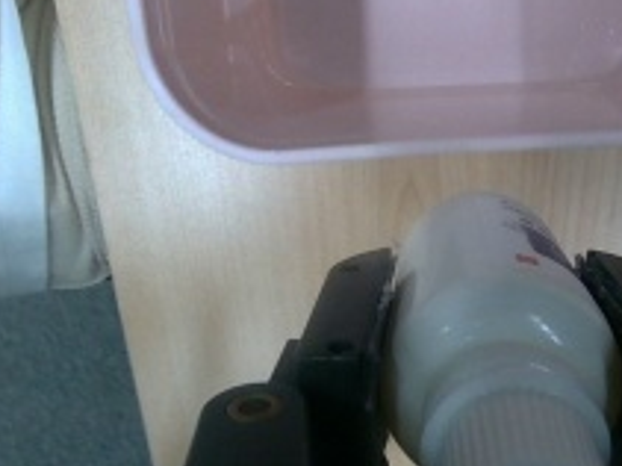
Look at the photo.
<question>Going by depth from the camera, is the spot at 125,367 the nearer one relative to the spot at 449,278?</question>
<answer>no</answer>
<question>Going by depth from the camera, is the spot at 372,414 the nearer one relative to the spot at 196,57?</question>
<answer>yes</answer>
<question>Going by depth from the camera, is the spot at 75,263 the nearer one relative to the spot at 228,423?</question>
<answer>no</answer>
